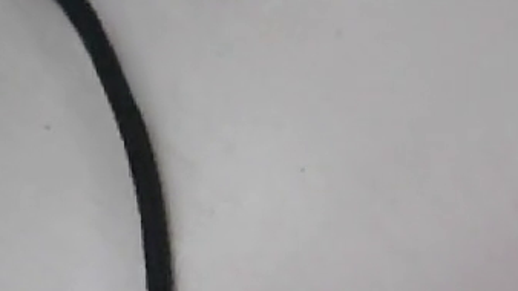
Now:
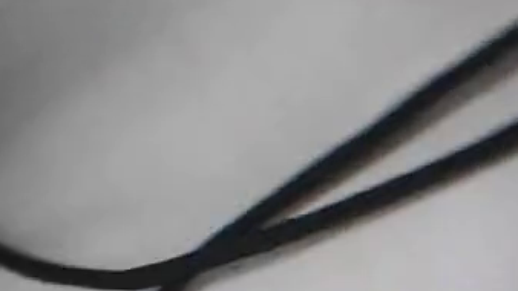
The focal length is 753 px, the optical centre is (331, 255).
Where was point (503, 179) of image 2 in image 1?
out of view
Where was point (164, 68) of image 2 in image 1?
out of view
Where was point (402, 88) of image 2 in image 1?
out of view
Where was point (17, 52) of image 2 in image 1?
out of view
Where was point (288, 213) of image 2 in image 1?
out of view
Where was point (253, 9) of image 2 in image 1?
out of view
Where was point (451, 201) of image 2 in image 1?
out of view
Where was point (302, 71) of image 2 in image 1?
out of view
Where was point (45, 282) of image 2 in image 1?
out of view
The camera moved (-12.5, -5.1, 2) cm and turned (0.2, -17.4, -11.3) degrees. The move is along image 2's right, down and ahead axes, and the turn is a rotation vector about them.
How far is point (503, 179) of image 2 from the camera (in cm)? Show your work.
Match in image 1: out of view, so can't triangulate
Depth by eye ≈ 21.3 cm
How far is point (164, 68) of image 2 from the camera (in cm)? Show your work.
Match in image 1: out of view, so can't triangulate
Depth by eye ≈ 24.2 cm
